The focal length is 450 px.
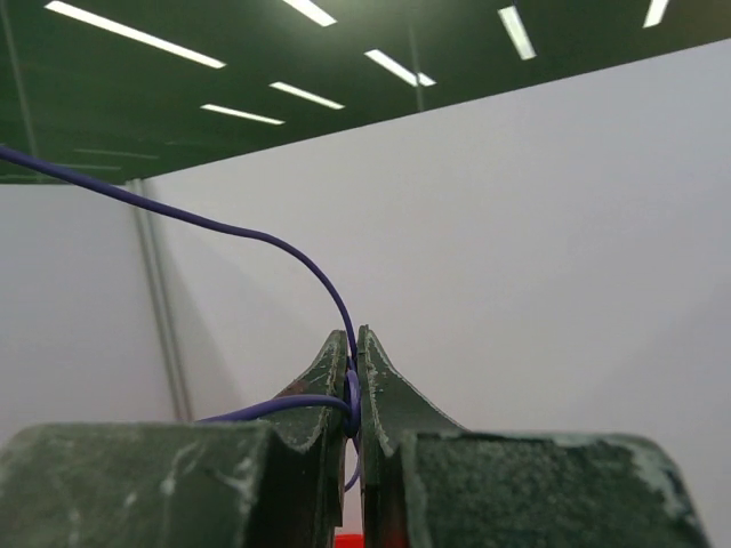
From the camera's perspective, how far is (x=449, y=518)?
3.0cm

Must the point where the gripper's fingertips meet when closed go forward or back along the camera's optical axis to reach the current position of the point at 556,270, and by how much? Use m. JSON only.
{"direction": "forward", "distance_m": 0.455}

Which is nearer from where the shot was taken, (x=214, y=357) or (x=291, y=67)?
(x=214, y=357)

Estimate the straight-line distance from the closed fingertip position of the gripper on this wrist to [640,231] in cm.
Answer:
53.7

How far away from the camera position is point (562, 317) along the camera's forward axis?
1.997 feet

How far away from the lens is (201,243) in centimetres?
89.9

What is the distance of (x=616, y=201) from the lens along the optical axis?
0.560m

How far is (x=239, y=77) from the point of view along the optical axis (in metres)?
2.965

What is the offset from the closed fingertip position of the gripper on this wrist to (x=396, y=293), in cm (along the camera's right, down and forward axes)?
(5.4, 0.6, 56.9)

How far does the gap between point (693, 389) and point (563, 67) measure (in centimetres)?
204.3

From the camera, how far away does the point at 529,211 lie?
0.609m

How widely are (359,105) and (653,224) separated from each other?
2471 millimetres

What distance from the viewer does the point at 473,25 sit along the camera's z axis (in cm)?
228.4

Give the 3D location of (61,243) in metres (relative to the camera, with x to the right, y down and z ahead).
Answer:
(-0.557, -0.062, 0.810)

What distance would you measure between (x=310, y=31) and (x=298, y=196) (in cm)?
237.9

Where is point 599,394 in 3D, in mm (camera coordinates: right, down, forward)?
(317, 158, 602)

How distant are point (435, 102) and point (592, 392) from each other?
2.164 metres

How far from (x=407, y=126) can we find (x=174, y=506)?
2.263 ft

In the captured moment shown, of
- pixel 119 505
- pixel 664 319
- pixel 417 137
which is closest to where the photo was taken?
pixel 119 505

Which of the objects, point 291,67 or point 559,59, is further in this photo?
point 291,67

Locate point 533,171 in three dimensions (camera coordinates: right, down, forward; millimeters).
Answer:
(227, -143, 599)

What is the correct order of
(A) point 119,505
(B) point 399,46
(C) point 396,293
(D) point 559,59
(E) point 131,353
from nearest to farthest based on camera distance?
(A) point 119,505
(C) point 396,293
(E) point 131,353
(D) point 559,59
(B) point 399,46

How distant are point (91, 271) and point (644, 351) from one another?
36.75 inches

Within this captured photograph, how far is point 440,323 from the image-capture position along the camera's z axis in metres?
0.691

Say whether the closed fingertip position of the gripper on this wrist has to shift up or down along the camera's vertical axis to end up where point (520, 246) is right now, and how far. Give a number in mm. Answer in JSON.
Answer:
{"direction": "up", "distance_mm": 64}

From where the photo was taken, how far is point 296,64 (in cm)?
281.0

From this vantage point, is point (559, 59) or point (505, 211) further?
point (559, 59)
